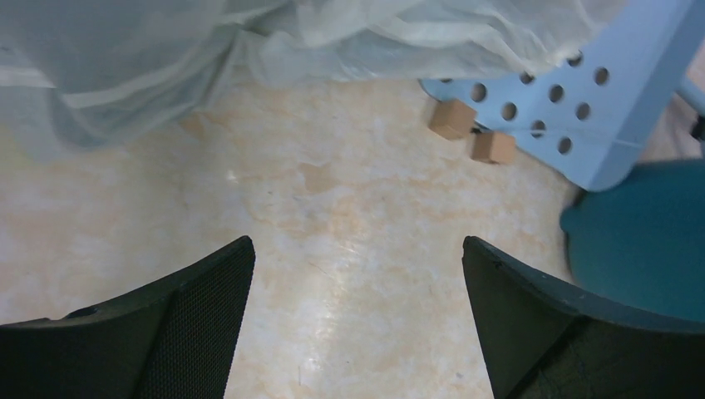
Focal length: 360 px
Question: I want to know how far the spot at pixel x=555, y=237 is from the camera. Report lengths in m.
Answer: 0.455

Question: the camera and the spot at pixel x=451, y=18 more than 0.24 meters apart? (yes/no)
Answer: no

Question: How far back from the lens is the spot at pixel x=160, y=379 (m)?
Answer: 0.080

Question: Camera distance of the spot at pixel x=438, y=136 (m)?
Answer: 0.375

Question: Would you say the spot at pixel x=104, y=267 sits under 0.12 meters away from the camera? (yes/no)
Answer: no

